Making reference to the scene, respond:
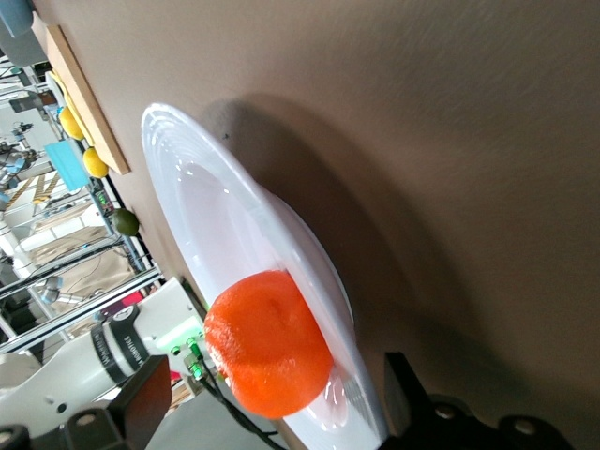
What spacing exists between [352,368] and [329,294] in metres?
0.024

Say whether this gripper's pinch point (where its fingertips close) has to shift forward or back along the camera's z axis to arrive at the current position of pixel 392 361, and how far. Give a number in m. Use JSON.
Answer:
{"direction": "back", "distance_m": 0.026}

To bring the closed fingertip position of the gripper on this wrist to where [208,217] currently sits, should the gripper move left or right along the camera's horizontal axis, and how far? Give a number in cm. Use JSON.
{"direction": "left", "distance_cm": 5.1}

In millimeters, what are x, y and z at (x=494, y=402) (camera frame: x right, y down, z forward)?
(63, 57, 117)

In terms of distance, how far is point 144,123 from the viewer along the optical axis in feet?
0.599

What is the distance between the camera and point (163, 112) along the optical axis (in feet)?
0.489

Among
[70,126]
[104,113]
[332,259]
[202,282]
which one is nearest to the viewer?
[332,259]

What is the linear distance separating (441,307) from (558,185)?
5.8 cm

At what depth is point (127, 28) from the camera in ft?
0.888

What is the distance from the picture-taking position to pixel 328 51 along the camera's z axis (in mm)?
107

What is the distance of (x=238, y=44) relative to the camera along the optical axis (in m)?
0.147

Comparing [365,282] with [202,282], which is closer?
[365,282]

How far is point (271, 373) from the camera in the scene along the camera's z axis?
16.8 centimetres

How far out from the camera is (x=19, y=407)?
0.541 meters

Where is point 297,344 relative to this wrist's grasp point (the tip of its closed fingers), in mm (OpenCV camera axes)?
(9, -5, 4)

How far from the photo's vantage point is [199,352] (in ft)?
2.149

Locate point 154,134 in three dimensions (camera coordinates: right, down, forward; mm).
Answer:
(-77, -48, 187)

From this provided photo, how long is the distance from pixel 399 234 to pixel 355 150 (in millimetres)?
31

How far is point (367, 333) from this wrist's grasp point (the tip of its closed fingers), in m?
0.043

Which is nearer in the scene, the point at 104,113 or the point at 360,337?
the point at 360,337

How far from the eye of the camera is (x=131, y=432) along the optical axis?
114 millimetres

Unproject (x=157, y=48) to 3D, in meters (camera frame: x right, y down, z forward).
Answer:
(-0.093, -0.115, 0.231)

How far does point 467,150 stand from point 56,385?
0.703 meters

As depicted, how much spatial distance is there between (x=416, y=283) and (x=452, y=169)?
46mm

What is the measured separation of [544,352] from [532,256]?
2.9cm

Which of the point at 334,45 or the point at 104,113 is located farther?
the point at 104,113

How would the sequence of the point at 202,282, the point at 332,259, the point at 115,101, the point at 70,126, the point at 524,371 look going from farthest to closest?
1. the point at 70,126
2. the point at 115,101
3. the point at 202,282
4. the point at 332,259
5. the point at 524,371
